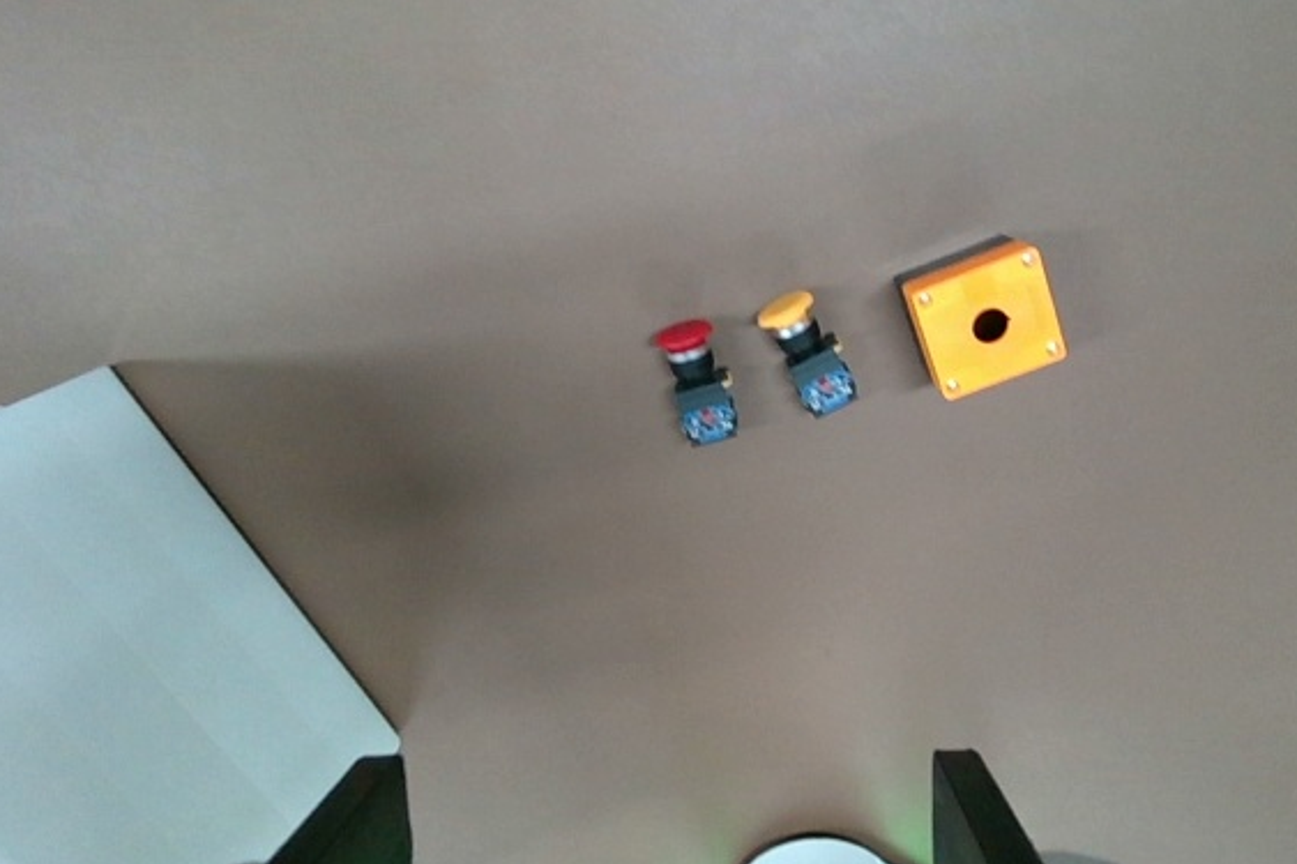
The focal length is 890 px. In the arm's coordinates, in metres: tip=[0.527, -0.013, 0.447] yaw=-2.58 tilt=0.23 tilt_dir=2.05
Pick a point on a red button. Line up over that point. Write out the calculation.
Red button: pixel (680, 337)
Going straight down, the gripper lands at: (718, 303)
Offset right in the image ≈ -0.023 m
Offset up in the image ≈ -0.018 m
Image right, in the arm's axes = (cos(yaw), sin(yaw)) = (cos(-2.58), sin(-2.58)) = (-0.846, -0.533)
Image up, in the arm's axes = (-sin(yaw), cos(yaw)) = (0.533, -0.846)
Move = offset right · image right + offset up · image up = -0.023 · (-0.846, -0.533) + (-0.018) · (0.533, -0.846) = (0.010, 0.027) m
Goal = tip + move = (0.527, -0.013) + (0.010, 0.027) = (0.537, 0.014) m
Length of the move = √(0.010² + 0.027²) = 0.029 m
Already lined up (within 0.02 m)? 0.029 ≥ 0.02, so no
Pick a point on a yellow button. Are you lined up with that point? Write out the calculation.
Yellow button: pixel (786, 312)
Going straight down, the gripper lands at: (718, 303)
Offset right in the image ≈ 0.044 m
Offset up in the image ≈ 0.000 m
Image right, in the arm's axes = (cos(yaw), sin(yaw)) = (cos(-2.58), sin(-2.58)) = (-0.846, -0.533)
Image up, in the arm's axes = (-sin(yaw), cos(yaw)) = (0.533, -0.846)
Move = offset right · image right + offset up · image up = 0.044 · (-0.846, -0.533) + 0.000 · (0.533, -0.846) = (-0.037, -0.023) m
Goal = tip + move = (0.527, -0.013) + (-0.037, -0.023) = (0.490, -0.036) m
Length of the move = √((-0.037)² + (-0.023)²) = 0.044 m
Lined up (within 0.02 m)? 0.044 ≥ 0.02, so no
